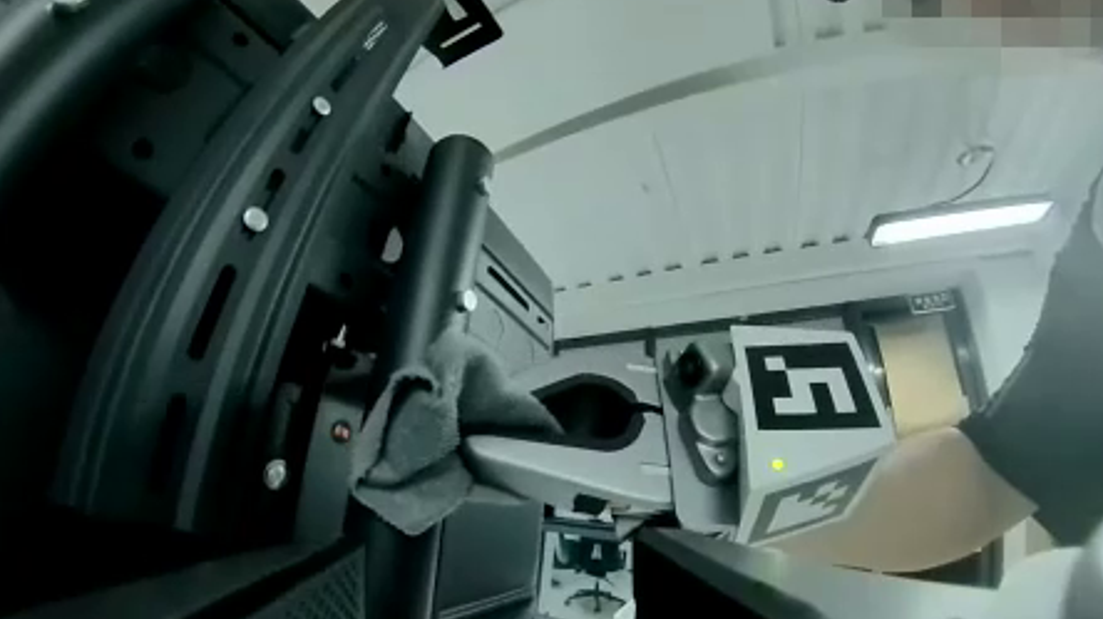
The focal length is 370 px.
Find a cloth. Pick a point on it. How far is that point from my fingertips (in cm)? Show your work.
Where the fingertips would meet: at (526, 529), depth: about 11.0 cm
Cloth: at (408, 471), depth: about 16.1 cm
Ahead = object depth - fingertip depth = 16.1 - 11.0 = 5.1 cm
Right of the fingertips: about -4.9 cm
Down from the fingertips: about -0.2 cm
Distance = sqrt(ahead^2 + right^2 + down^2) = sqrt(5.1^2 + (-4.9)^2 + (-0.2)^2) = 7.1 cm
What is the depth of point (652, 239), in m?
2.478
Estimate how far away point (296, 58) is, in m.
0.172
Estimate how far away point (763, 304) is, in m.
2.580
